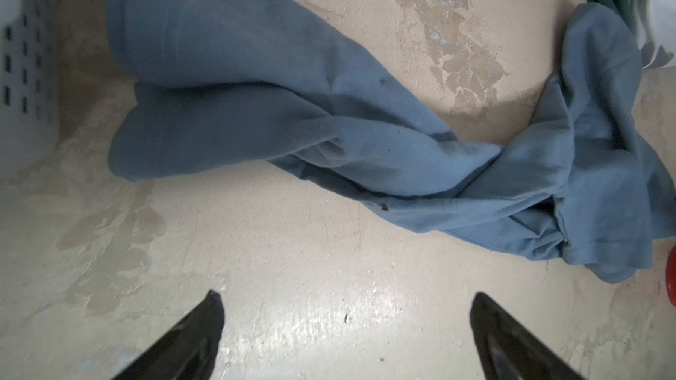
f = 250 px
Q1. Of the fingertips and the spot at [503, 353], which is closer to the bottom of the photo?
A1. the spot at [503, 353]

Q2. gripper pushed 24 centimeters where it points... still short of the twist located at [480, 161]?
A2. no

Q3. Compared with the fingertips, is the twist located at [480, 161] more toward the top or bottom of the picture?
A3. top

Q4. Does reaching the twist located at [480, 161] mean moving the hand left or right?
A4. right

